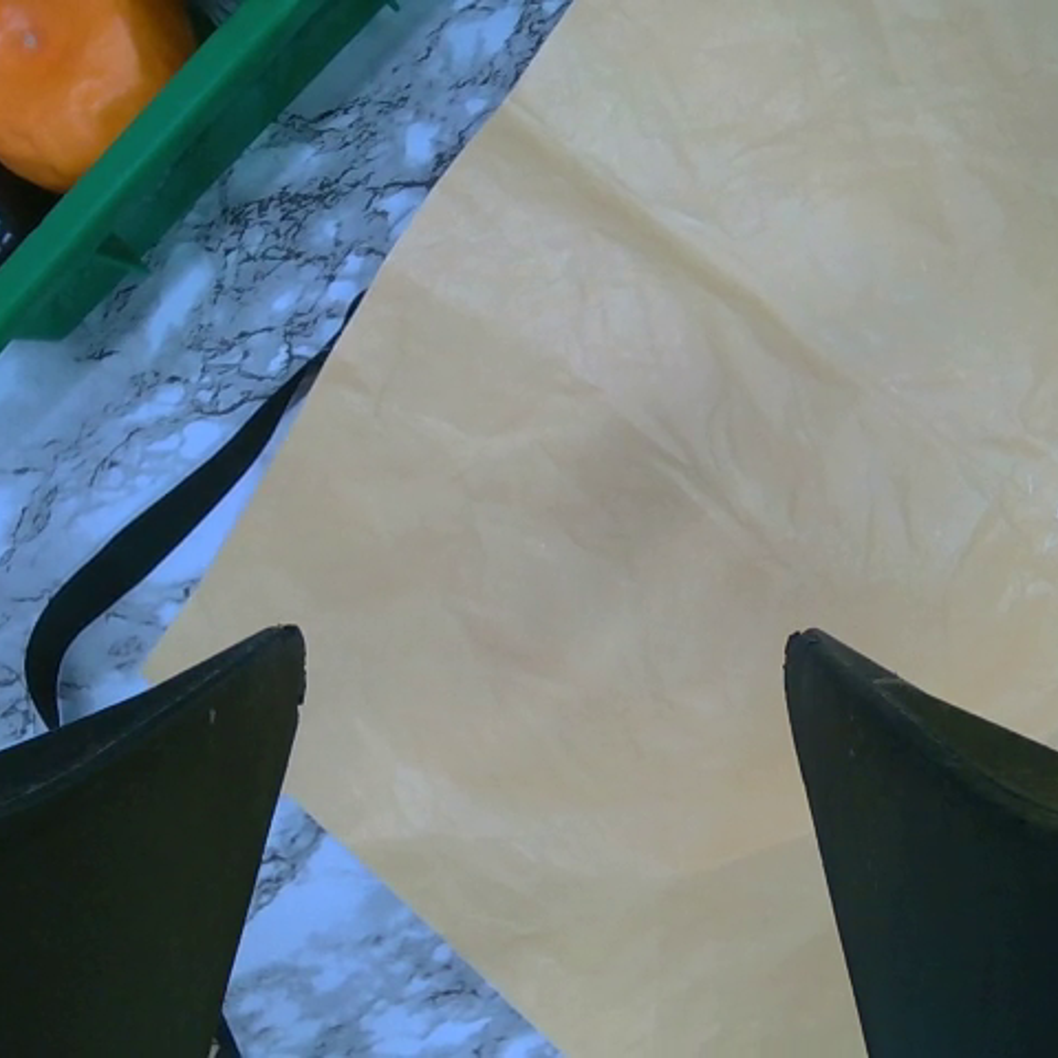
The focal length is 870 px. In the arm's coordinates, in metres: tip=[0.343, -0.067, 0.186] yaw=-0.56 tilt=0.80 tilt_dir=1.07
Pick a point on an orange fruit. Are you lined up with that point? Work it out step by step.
Orange fruit: pixel (45, 78)
Going straight down, the gripper lands at: (588, 555)
Error right in the picture ≈ -0.156 m
Error up in the picture ≈ 0.147 m
Picture right, in the arm's axes = (cos(yaw), sin(yaw)) = (cos(-0.56), sin(-0.56)) = (0.847, -0.531)
Picture up, in the arm's axes = (-sin(yaw), cos(yaw)) = (0.531, 0.847)
Move = error right × picture right + error up × picture up = -0.156 × (0.847, -0.531) + 0.147 × (0.531, 0.847) = (-0.054, 0.207) m
Goal = tip + move = (0.343, -0.067) + (-0.054, 0.207) = (0.289, 0.140) m
Length of the move = √((-0.054)² + 0.207²) = 0.214 m
Lined up (within 0.02 m)? 0.214 ≥ 0.02, so no
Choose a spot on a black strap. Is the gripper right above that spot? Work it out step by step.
Black strap: pixel (142, 545)
Going straight down, the gripper lands at: (588, 555)
Error right in the picture ≈ -0.169 m
Error up in the picture ≈ 0.004 m
Picture right, in the arm's axes = (cos(yaw), sin(yaw)) = (cos(-0.56), sin(-0.56)) = (0.847, -0.531)
Picture up, in the arm's axes = (-sin(yaw), cos(yaw)) = (0.531, 0.847)
Move = error right × picture right + error up × picture up = -0.169 × (0.847, -0.531) + 0.004 × (0.531, 0.847) = (-0.141, 0.093) m
Goal = tip + move = (0.343, -0.067) + (-0.141, 0.093) = (0.202, 0.026) m
Length of the move = √((-0.141)² + 0.093²) = 0.169 m
Lined up (within 0.02 m)? 0.169 ≥ 0.02, so no
